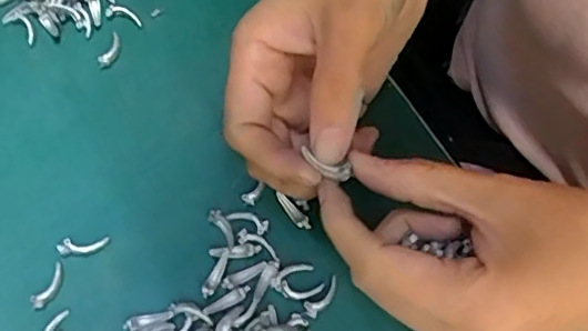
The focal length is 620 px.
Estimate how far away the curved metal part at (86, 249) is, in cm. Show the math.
Opposite edges: (56, 245), (107, 244)
Real span ≈ 2.3 cm
Apparent span = √((107 − 56)² + (245 − 244)²) = 51 px
Depth = focal length × real span / apparent span = 620 × 2.3 / 51 = 28.0 cm
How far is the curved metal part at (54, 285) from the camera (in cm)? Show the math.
Opposite edges: (63, 268), (33, 308)
Real span ≈ 2.2 cm
Apparent span = √((63 − 33)² + (308 − 268)²) = 50 px
Depth = focal length × real span / apparent span = 620 × 2.2 / 50 = 27.3 cm
